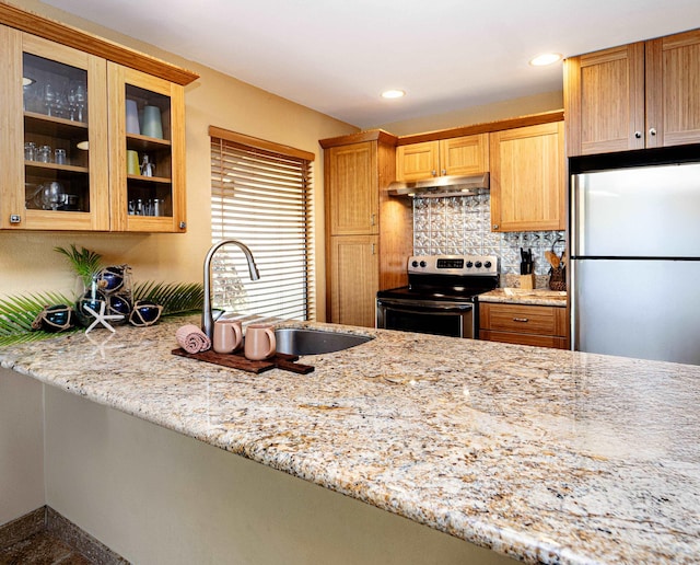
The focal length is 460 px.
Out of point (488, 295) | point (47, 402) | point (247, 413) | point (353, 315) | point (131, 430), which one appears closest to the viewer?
point (247, 413)

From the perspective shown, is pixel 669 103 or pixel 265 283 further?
pixel 265 283

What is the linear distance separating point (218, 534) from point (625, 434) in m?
1.32

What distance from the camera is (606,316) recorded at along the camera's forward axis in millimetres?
2777

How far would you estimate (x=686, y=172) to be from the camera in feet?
8.27

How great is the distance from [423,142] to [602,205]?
156cm

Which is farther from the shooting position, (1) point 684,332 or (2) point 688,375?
(1) point 684,332

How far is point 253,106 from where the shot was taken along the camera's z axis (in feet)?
10.5

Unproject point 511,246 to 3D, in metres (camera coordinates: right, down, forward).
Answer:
(1.30, -0.29, 3.72)

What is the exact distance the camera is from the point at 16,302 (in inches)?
79.5

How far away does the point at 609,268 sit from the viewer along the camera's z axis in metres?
2.74

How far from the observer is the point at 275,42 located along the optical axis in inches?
99.9

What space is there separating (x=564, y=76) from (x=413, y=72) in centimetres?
93

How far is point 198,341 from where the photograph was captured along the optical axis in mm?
1545

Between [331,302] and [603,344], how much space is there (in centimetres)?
205

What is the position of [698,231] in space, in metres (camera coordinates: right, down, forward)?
(1.88, -0.27, 2.49)

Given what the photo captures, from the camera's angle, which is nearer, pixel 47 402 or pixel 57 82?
pixel 57 82

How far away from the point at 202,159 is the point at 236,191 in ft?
1.12

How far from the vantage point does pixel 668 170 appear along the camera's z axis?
2.56 meters

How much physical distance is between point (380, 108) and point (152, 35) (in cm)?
189

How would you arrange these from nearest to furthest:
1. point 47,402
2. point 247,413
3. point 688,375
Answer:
point 247,413, point 688,375, point 47,402

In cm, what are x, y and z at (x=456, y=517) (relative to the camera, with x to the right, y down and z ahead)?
(14, 31, 61)

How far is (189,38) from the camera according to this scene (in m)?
2.49
